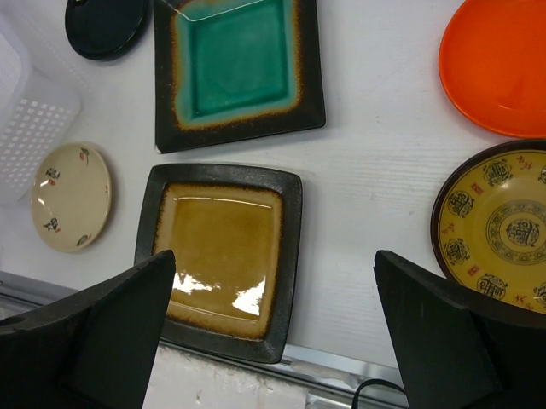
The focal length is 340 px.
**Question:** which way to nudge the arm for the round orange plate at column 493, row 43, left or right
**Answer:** right

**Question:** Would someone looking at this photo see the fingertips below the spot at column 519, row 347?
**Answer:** No

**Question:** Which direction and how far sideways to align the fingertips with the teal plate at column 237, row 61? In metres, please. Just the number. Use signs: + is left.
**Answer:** +0.041

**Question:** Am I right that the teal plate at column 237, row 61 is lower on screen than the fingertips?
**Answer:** No

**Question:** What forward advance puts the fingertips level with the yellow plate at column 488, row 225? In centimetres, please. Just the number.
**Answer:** 9.7

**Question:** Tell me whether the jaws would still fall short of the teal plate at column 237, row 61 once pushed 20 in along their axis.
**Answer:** No

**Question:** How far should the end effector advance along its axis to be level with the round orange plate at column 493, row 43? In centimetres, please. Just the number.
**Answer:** 22.3

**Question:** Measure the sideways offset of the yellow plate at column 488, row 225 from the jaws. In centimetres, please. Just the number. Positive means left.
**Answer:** -18.6

